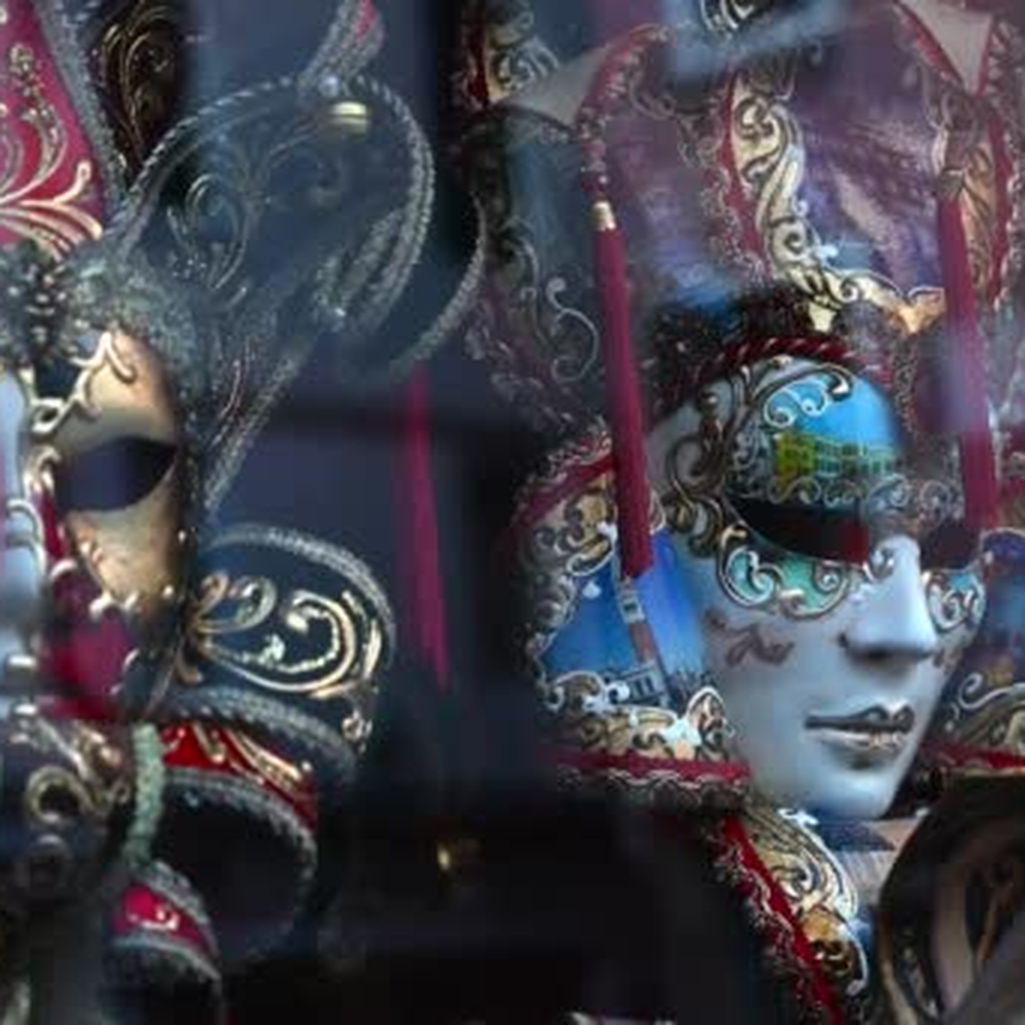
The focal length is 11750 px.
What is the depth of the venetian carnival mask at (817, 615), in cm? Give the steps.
Edges: (748, 364), (883, 817)
Physical size ≈ 18.8 cm
Size in pixels = √((883 − 748)² + (817 − 364)²) = 473 px
Depth = focal length × physical size / size in pixels = 11750 × 18.8 / 473 = 467.0 cm
